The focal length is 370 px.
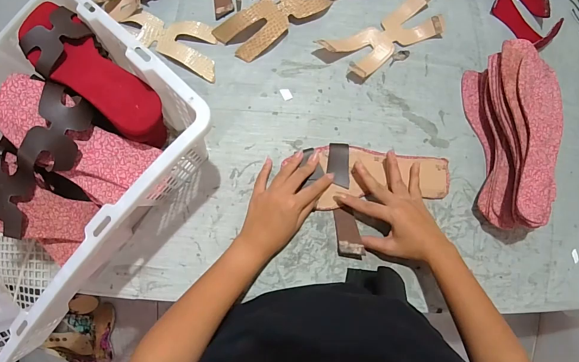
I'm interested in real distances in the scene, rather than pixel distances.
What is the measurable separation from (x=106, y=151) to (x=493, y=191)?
0.514 metres

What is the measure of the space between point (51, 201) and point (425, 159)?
0.512 meters

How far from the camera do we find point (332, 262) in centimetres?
48.4

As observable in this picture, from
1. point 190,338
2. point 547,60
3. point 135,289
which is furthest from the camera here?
point 547,60

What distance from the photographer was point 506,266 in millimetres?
482

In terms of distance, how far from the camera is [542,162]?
1.348 feet

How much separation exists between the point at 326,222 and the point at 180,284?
21.6cm

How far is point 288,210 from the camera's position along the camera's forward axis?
0.444m

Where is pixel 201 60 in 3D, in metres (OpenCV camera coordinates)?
(-0.129, -0.184, 0.522)

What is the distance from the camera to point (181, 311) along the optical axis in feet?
1.197

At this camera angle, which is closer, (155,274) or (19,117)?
(19,117)

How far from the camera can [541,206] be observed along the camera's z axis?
404 mm

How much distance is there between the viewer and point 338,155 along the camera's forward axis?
0.496 metres

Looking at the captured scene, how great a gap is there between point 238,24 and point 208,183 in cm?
24.0

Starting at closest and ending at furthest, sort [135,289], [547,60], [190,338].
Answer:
1. [190,338]
2. [135,289]
3. [547,60]

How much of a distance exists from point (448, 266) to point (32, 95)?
1.784 ft

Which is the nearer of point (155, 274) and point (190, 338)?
point (190, 338)

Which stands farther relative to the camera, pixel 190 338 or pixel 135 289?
pixel 135 289

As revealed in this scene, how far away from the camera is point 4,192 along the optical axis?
1.114 feet

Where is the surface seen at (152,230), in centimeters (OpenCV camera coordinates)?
(-19.3, 6.7, 48.9)

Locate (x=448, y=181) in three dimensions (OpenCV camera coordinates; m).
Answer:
(0.229, -0.005, 0.499)

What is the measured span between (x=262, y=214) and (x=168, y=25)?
34.4cm

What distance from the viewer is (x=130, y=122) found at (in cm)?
37.5
